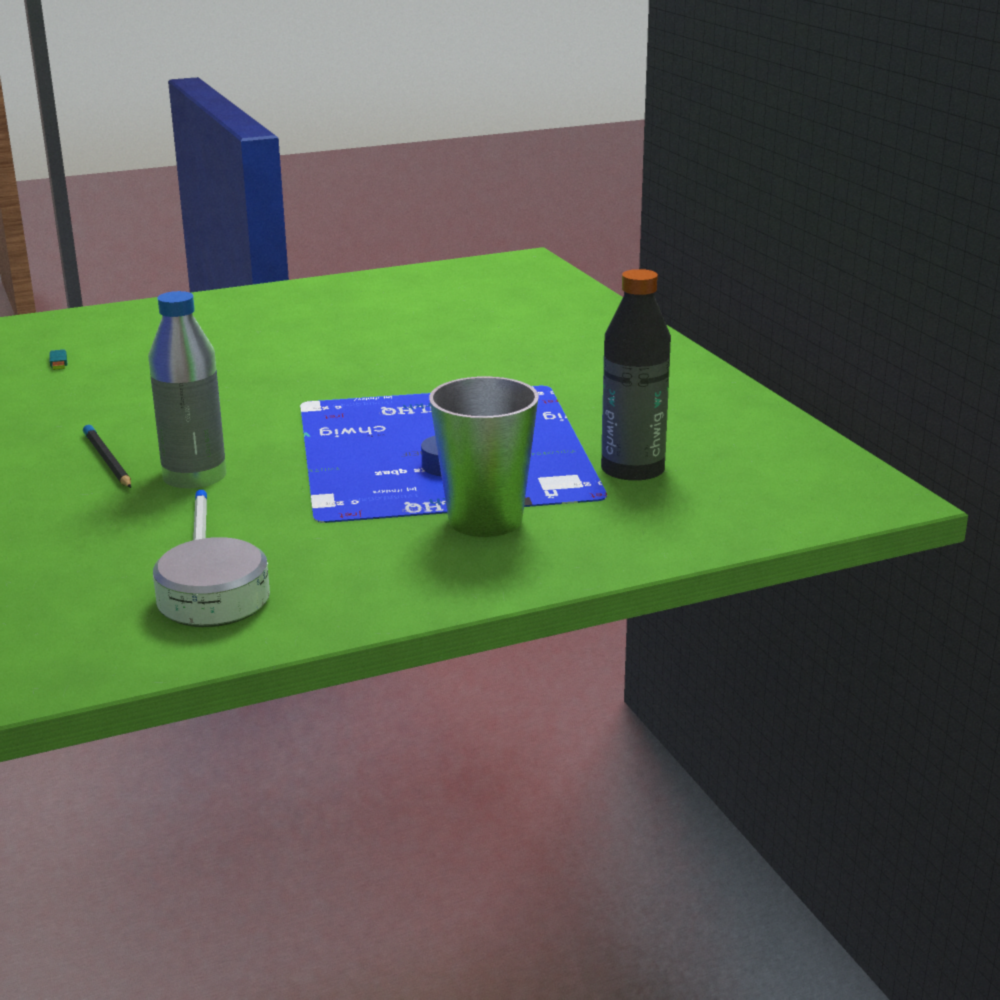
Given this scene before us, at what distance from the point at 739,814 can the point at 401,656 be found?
43.92 inches

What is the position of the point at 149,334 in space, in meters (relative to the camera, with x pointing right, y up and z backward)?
(-0.397, 0.187, -1.674)

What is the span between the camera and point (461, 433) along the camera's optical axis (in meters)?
1.169

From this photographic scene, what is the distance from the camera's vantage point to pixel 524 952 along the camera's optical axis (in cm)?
186.8

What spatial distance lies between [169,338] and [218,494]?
143 millimetres

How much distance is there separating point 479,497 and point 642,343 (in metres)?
0.202

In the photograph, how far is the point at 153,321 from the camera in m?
1.714

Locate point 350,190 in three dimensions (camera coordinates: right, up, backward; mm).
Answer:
(-538, 1115, -5327)

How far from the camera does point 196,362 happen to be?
126.4 cm

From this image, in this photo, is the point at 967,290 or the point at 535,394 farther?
the point at 967,290

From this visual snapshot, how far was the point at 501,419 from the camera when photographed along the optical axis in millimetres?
1160

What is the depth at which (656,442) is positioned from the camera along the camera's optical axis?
4.291ft

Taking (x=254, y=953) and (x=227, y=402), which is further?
(x=254, y=953)

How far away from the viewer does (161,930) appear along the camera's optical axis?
75.14 inches

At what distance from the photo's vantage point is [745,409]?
1464 millimetres

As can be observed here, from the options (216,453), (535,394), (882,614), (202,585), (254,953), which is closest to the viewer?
(202,585)

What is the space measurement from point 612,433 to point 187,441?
14.66 inches

